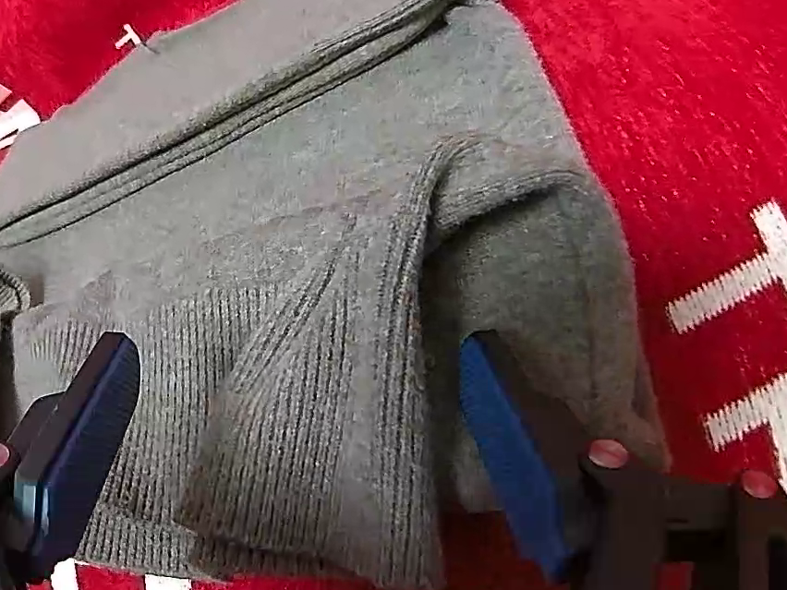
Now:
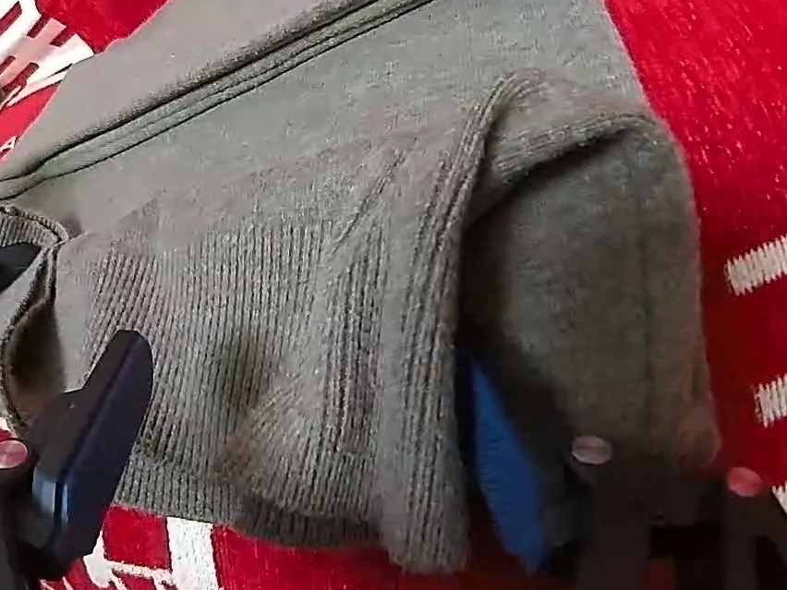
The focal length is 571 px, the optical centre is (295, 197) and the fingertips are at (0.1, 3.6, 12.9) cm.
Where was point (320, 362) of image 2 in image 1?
[281, 414]
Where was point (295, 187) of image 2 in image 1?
[247, 251]
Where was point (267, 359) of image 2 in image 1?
[233, 416]
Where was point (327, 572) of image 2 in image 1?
out of view
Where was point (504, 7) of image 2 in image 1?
[444, 72]
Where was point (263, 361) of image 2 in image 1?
[230, 418]
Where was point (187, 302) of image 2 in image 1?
[149, 367]
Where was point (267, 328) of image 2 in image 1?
[231, 386]
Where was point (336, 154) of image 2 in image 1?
[287, 219]
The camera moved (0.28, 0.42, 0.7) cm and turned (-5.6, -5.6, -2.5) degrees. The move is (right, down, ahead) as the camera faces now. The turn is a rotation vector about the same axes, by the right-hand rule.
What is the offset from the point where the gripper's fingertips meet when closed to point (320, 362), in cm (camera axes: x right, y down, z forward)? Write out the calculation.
Same point in image 1: (281, 414)
Lens distortion: too large to triangulate
Depth by eye ≈ 11.0 cm
Right of the camera = (x - centre x) · depth / focal length = (320 - 295) · 11.0 / 571 = 0.5 cm
Down from the camera = (y - centre y) · depth / focal length = (362 - 197) · 11.0 / 571 = 3.2 cm
From the fingertips = (right, down, depth) - fingertips = (0.5, 3.2, 11.0) - (0.1, 3.6, 12.9) = (0.4, -0.4, -1.9) cm
Is that point where the fingertips would close? yes
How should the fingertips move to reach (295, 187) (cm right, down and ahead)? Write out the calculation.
Same point in image 1: (247, 251)
Lens distortion: small
Corrected for the turn = (247, 251) rotated by (5.6, 5.6, 2.5) degrees = (302, 194)
Parallax in x = 302 - 295 = 7 px, too small to triangulate
Depth by eye ≈ 16.1 cm
Right of the camera = (x - centre x) · depth / focal length = (295 - 295) · 16.1 / 571 = 0.0 cm
Down from the camera = (y - centre y) · depth / focal length = (187 - 197) · 16.1 / 571 = -0.3 cm
From the fingertips = (right, down, depth) - fingertips = (0.0, -0.3, 16.1) - (0.1, 3.6, 12.9) = (-0.1, -3.9, 3.2) cm
Is that point where the fingertips would close? no
